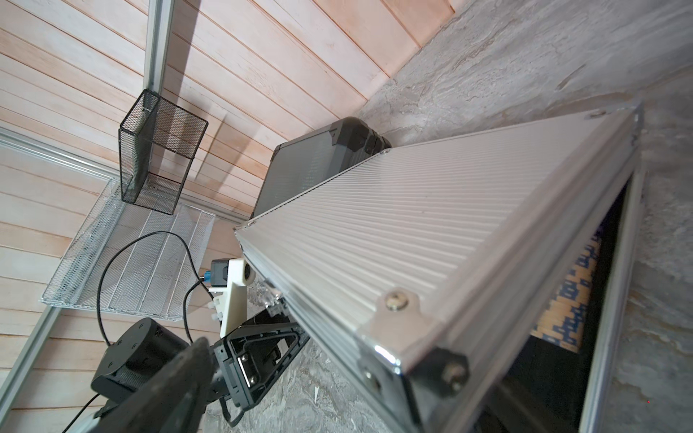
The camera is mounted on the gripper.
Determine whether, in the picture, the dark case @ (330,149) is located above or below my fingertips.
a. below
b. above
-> b
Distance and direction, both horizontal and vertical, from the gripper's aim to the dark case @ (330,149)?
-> Left: 0.6 cm and up: 1.3 cm
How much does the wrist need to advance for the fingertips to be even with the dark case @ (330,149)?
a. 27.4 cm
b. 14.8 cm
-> a
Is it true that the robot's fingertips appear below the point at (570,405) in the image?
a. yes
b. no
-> b
